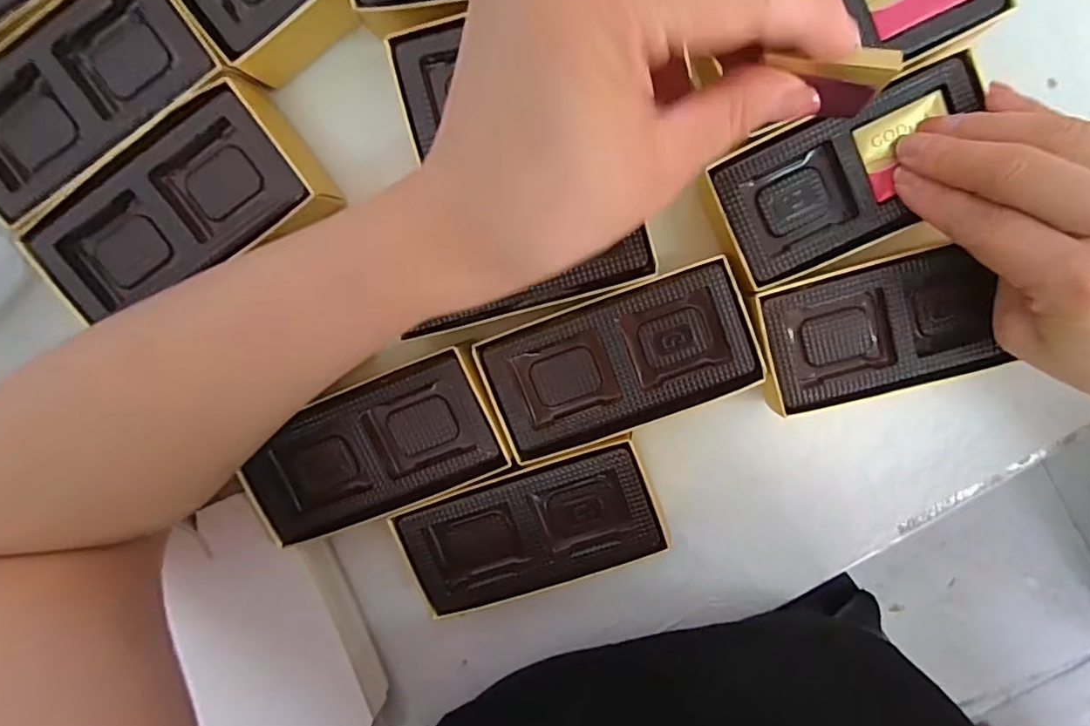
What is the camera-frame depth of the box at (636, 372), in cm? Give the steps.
Edges: (497, 406), (748, 318)
True size across the line of sight: about 12.2 cm
Apparent size = sqrt((748 - 497)^2 + (406 - 318)^2) = 266 px
Focal length: about 560 px
Distance from the camera = focal length * true size / apparent size = 560 * 12.2 / 266 = 25.7 cm
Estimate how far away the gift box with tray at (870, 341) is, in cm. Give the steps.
Edges: (767, 349), (995, 292)
True size across the line of sight: about 10.6 cm
Apparent size = sqrt((995 - 767)^2 + (349 - 292)^2) = 235 px
Distance from the camera = focal length * true size / apparent size = 560 * 10.6 / 235 = 25.3 cm
